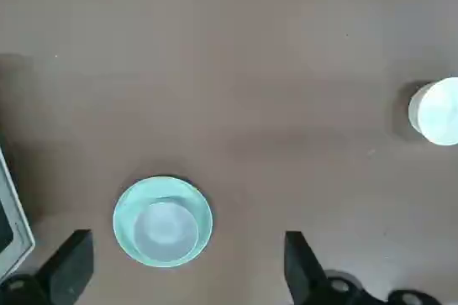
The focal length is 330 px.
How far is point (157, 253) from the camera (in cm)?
61.5
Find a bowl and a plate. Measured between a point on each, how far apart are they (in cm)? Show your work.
Bowl: at (445, 110), depth ≈ 60.1 cm
Plate: at (127, 217), depth ≈ 61.3 cm
Difference across the image ≈ 62.8 cm
Depth difference = 61.3 - 60.1 = 1.2 cm
Total distance = √(difference across the image² + depth difference²) = √(62.8² + 1.2²) = 62.8 cm
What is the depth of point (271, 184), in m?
0.622
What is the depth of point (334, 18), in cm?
56.8
